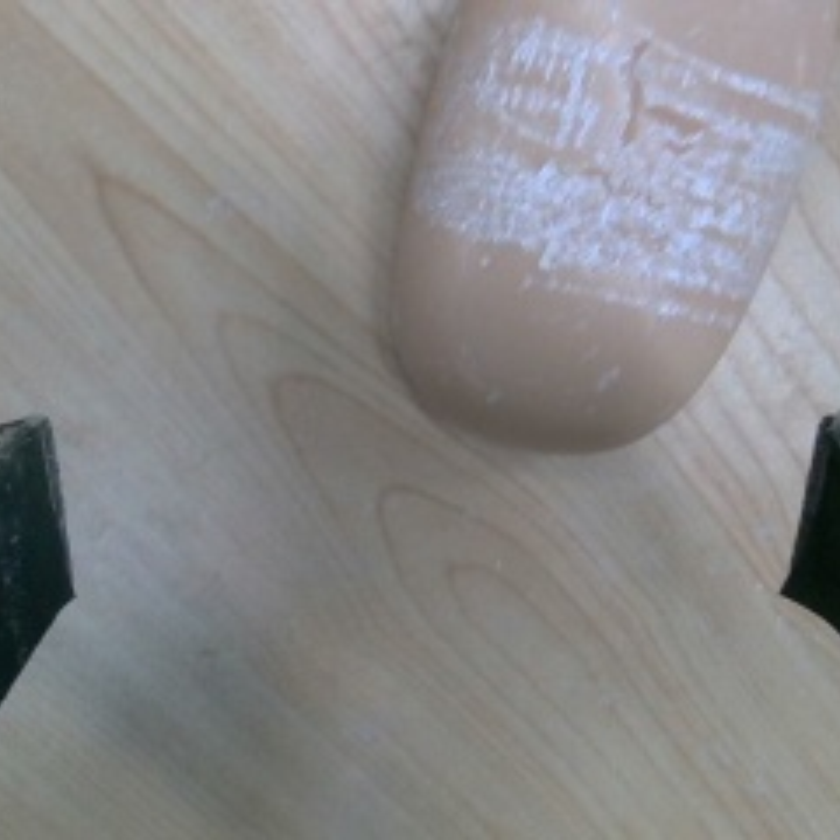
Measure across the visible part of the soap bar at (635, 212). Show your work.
True size ≈ 5.2 cm
Edge pixels: (419, 158), (772, 246)
Apparent size = sqrt((772 - 419)^2 + (246 - 158)^2) = 364 px
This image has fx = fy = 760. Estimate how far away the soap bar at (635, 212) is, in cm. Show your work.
Distance = focal length * true size / apparent size = 760 * 5.2 / 364 = 10.9 cm
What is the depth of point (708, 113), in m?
0.10
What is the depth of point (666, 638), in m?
0.15
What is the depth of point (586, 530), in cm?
14.7
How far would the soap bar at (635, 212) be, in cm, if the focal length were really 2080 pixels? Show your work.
Distance = focal length * true size / apparent size = 2080 * 5.2 / 364 = 29.7 cm
